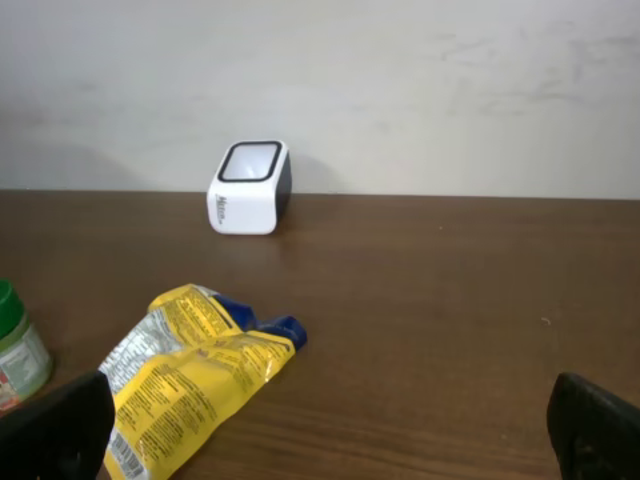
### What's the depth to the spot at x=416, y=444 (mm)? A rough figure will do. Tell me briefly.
I'd estimate 275 mm.

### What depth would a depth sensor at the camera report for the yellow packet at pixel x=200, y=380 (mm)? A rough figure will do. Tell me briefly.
Approximately 302 mm.

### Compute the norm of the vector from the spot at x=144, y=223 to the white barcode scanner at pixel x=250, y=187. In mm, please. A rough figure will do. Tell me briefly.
It comes to 187 mm.

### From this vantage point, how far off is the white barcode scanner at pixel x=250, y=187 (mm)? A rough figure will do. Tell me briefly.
Maybe 535 mm.

